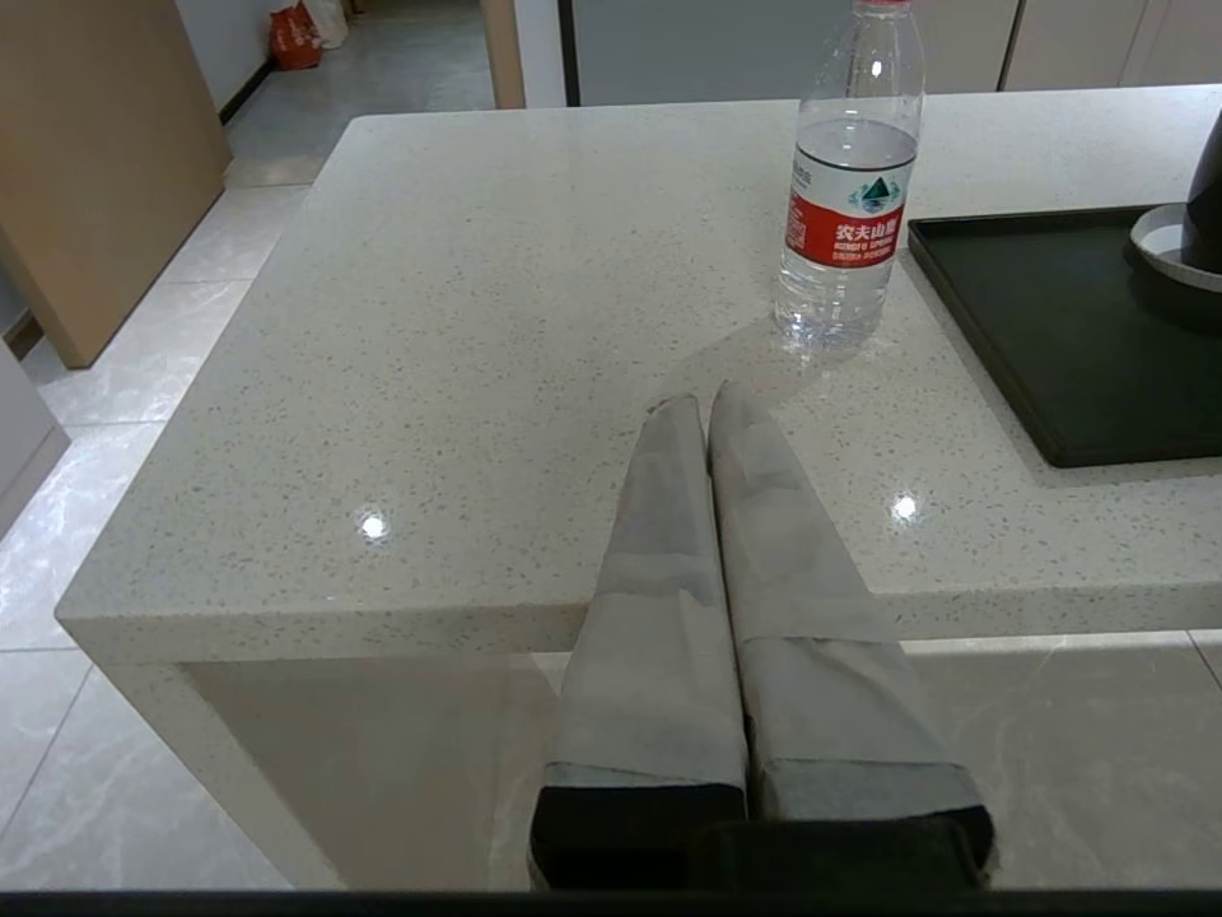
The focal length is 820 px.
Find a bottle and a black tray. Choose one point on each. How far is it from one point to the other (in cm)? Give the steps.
Bottle: pixel (862, 106), depth ≈ 39.4 cm
Black tray: pixel (1151, 371), depth ≈ 46.0 cm
Difference in the image plane ≈ 22.1 cm
Depth difference = 46.0 - 39.4 = 6.6 cm
Total distance = √(difference in the image plane² + depth difference²) = √(22.1² + 6.6²) = 23.1 cm
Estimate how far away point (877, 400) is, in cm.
45.9
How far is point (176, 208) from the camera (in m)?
2.684
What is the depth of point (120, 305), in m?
2.339
